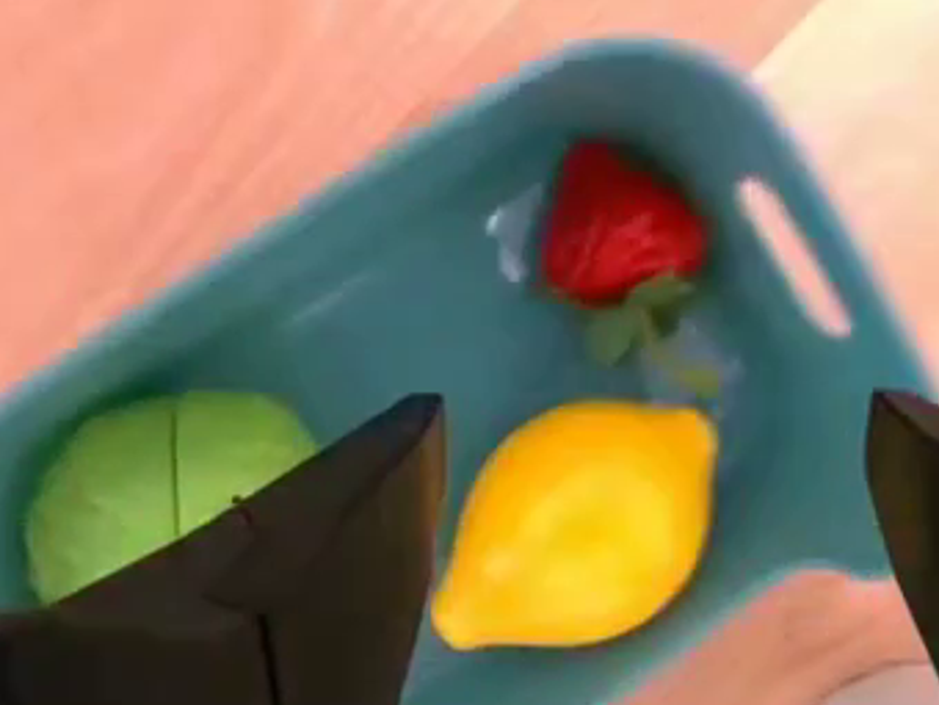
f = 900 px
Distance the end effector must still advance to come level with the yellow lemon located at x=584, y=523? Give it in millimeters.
Close to 36mm.
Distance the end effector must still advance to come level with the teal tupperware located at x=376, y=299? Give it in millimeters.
Close to 76mm.
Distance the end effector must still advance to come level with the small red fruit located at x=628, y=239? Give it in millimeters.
Close to 63mm.
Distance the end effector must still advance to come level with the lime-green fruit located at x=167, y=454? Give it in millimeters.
Close to 33mm.
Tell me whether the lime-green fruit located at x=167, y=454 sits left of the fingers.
Yes.
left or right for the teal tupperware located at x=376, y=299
My answer: left.
